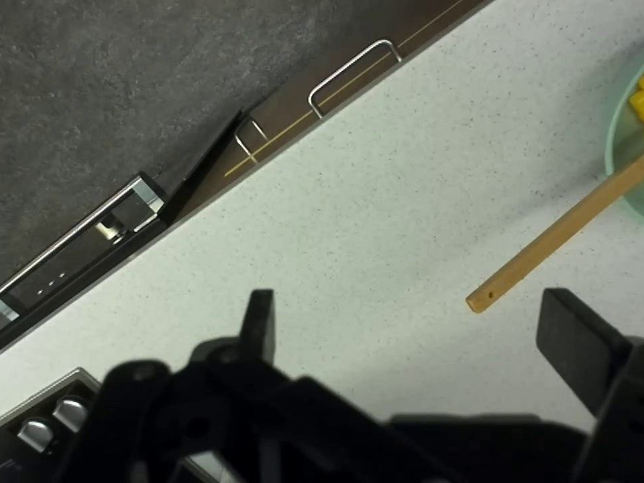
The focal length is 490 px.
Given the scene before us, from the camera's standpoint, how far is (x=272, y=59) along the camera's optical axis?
4.267 ft

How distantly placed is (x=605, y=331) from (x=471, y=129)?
0.332 metres

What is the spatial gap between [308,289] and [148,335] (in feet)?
0.669

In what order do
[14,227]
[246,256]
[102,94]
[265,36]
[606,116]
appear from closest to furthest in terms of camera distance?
[606,116]
[246,256]
[265,36]
[102,94]
[14,227]

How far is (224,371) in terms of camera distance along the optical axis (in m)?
0.110

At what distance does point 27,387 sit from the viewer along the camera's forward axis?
63.4 cm

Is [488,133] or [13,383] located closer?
[488,133]

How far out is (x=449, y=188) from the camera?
1.512 ft

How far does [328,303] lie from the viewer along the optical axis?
0.533 metres

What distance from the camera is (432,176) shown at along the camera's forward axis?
1.497ft

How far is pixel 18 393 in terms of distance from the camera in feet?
2.104

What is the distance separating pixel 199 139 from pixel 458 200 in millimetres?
1103

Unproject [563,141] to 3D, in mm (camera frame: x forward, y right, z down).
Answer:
(433, 209, -87)

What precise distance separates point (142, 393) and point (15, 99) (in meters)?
1.612

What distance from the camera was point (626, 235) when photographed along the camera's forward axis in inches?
18.53

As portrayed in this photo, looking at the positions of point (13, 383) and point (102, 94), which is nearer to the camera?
point (13, 383)

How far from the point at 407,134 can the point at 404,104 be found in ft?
0.089

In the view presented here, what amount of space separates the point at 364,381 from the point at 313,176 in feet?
0.864

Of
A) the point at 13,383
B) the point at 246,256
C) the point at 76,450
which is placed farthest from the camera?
the point at 13,383

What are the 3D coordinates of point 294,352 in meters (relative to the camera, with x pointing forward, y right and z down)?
(0.569, -0.033, 0.129)

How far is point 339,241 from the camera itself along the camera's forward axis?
1.625ft

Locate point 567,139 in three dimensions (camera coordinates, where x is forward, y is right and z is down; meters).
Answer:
(0.431, 0.212, -0.088)

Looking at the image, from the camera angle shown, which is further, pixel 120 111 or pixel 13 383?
pixel 120 111
